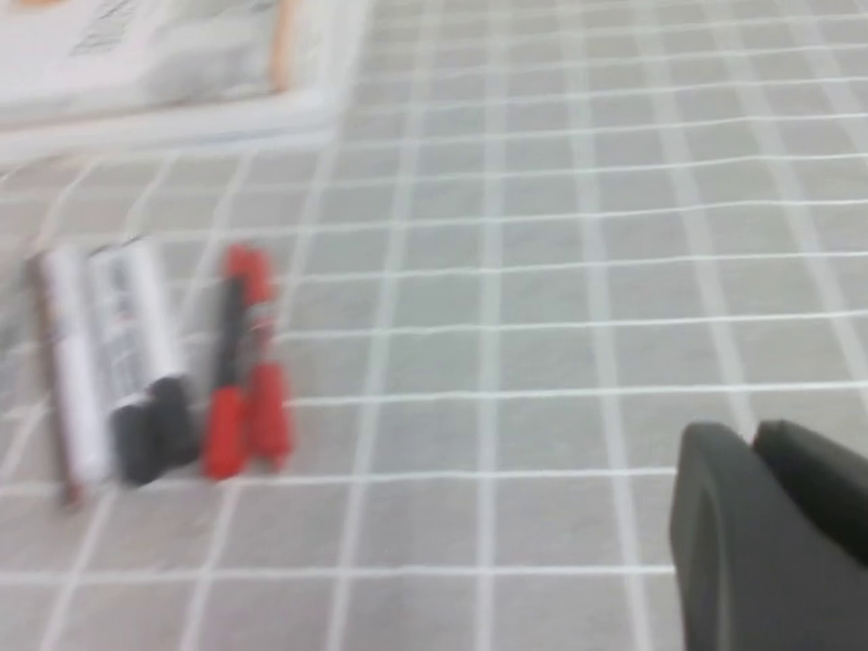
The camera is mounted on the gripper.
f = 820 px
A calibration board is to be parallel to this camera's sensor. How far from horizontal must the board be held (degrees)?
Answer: 46 degrees
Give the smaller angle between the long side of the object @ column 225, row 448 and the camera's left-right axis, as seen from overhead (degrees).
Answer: 82 degrees
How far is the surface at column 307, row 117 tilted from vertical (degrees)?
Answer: 21 degrees
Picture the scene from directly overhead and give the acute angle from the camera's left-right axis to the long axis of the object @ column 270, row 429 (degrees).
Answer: 80 degrees
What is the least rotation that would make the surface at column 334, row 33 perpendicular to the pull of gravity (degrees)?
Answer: 47 degrees
